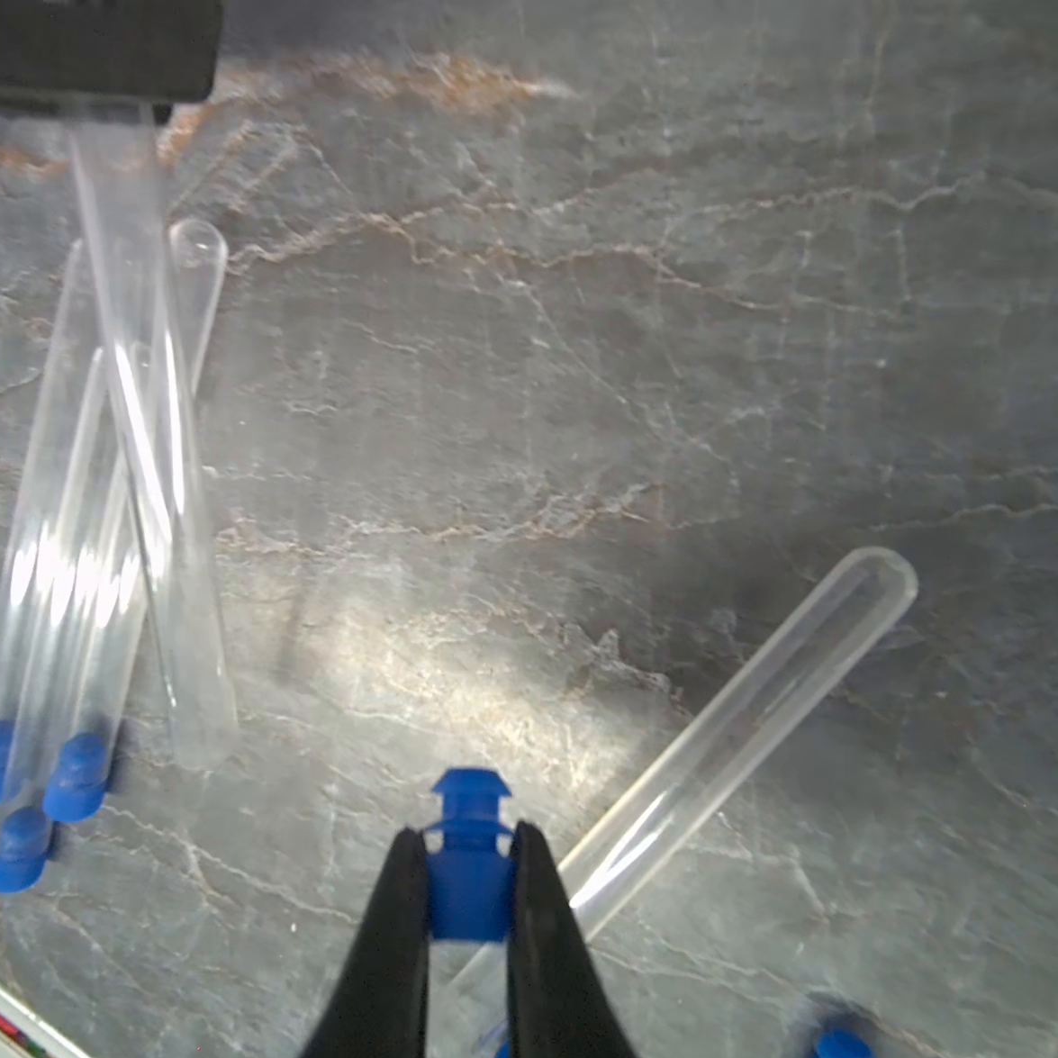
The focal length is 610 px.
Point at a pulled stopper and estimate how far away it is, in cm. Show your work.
Position in the image: (469, 889)
Edges: (427, 855), (508, 855)
Apparent span = 508 - 427 = 81 px
Actual span ~ 1.1 cm
Distance from the camera = focal length * actual span / apparent span = 610 * 1.1 / 81 = 8.3 cm
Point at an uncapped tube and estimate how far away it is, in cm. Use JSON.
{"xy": [757, 722], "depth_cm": 13.2}
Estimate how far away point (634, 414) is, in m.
0.133
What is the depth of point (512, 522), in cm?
14.3
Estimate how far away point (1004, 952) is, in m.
0.125
